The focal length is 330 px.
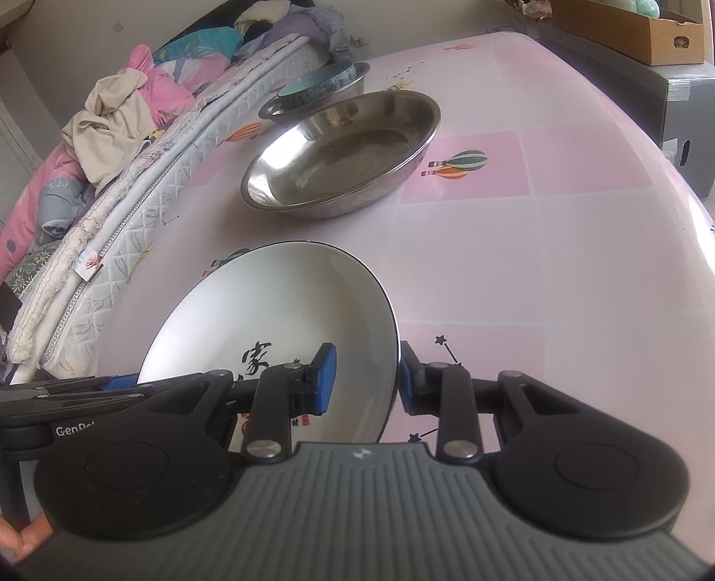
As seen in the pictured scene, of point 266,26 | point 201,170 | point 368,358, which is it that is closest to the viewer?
point 368,358

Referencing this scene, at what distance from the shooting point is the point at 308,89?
37.5cm

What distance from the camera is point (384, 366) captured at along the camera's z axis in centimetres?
13.3

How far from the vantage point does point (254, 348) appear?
0.619 feet

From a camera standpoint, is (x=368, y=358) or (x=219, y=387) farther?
(x=368, y=358)

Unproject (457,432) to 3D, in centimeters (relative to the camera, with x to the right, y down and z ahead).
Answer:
(2.0, 3.4, 6.3)

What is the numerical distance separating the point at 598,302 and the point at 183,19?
2625 mm

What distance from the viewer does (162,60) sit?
1.367m

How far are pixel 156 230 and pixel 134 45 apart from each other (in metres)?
2.572

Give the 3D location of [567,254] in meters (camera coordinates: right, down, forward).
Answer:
(0.125, -0.011, 0.175)

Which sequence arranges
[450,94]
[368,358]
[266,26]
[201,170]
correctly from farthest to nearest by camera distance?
[266,26] > [201,170] > [450,94] > [368,358]

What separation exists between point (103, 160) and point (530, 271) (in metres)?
1.162

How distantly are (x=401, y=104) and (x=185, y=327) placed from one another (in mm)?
283

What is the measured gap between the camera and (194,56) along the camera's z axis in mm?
1275

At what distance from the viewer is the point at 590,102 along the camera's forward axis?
0.851 feet

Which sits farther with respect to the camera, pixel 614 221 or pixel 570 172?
pixel 570 172

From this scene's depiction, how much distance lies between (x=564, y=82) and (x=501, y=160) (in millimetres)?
196

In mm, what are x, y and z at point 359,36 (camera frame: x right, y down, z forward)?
(-12, -1395, 1621)

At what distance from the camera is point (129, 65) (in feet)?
2.706

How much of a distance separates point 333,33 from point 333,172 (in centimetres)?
151.0

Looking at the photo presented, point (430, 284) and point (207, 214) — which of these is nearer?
point (430, 284)

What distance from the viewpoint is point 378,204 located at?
0.875 ft

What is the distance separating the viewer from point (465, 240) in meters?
0.212
